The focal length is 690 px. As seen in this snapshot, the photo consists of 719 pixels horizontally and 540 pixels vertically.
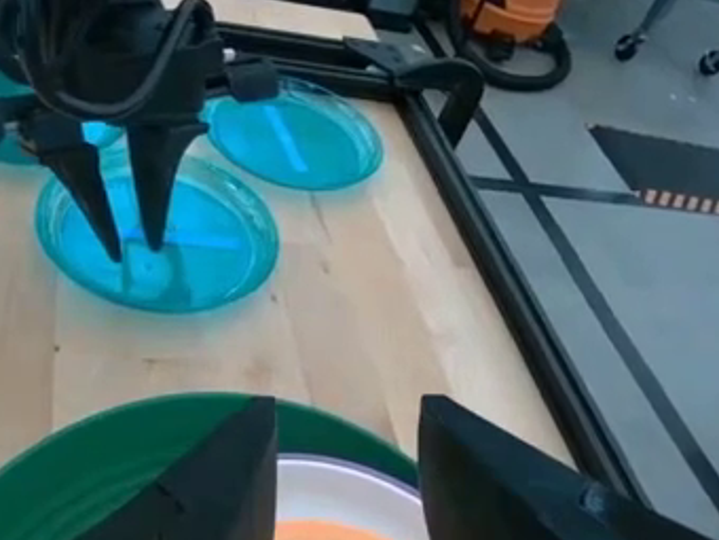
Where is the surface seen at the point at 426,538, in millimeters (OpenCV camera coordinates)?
(27, 111, 283)

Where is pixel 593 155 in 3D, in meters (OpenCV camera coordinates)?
(0.862, -0.423, 2.710)

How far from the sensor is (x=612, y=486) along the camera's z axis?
1.319ft

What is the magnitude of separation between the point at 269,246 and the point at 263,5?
14.48 inches

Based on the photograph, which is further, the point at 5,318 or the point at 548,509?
the point at 5,318

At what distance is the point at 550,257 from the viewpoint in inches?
84.47

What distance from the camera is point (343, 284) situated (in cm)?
46.8

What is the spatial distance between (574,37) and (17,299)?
11.855ft

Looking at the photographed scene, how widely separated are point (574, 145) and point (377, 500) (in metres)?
2.621

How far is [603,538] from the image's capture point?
64 millimetres

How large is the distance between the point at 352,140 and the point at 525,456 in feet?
1.723

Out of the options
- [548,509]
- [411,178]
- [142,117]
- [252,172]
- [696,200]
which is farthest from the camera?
[696,200]

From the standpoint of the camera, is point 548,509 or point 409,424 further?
point 409,424

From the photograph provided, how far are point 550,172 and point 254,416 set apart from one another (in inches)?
99.97

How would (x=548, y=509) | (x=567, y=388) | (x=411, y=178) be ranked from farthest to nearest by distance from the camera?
(x=411, y=178) → (x=567, y=388) → (x=548, y=509)

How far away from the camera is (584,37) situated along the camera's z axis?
3611 millimetres

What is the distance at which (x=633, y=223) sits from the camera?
8.008 ft

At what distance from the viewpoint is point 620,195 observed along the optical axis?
2548 mm

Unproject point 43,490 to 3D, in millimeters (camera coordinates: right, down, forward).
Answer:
(-120, 84, 245)

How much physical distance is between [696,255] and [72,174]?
8.009ft

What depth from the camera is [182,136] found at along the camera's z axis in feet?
1.174

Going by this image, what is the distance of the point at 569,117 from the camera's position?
287.6 centimetres
